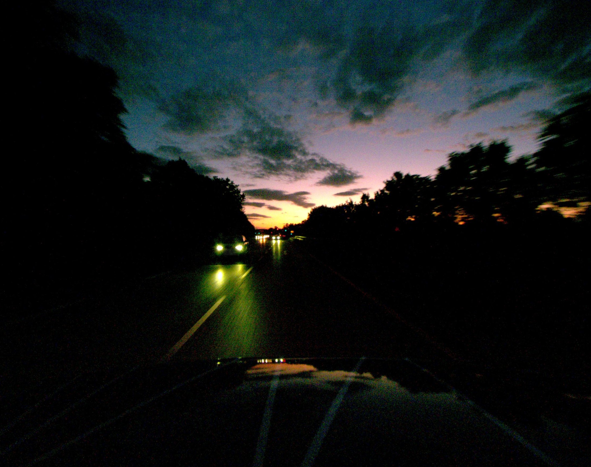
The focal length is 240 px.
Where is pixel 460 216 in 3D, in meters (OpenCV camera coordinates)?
(15.72, -1.64, 24.39)

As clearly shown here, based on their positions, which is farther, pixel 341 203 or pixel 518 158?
pixel 341 203

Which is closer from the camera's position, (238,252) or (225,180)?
(238,252)

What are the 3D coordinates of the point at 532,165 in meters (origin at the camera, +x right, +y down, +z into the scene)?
(15.65, -4.48, 17.11)

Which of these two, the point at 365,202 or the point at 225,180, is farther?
the point at 225,180

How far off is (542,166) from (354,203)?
47432mm

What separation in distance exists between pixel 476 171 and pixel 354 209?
3998 cm

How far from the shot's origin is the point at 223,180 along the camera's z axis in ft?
203

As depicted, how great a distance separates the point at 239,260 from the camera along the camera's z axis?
16363 mm

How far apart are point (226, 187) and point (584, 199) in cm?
5846

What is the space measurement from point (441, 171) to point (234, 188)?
47632mm

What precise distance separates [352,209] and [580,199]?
45811mm

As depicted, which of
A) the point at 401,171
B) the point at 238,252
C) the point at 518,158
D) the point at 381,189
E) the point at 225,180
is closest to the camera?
the point at 238,252

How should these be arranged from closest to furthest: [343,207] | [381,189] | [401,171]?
[401,171] < [381,189] < [343,207]

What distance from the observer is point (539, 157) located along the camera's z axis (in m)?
16.4

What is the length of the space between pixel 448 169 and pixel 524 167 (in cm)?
524

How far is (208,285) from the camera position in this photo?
324 inches

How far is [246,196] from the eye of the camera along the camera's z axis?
64.4 meters

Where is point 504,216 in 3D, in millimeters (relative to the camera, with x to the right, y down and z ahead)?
(17209, -1410, 21177)

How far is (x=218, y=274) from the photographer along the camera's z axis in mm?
10450

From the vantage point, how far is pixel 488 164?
22394mm

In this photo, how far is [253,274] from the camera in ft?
34.0

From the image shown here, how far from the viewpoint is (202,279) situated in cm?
942
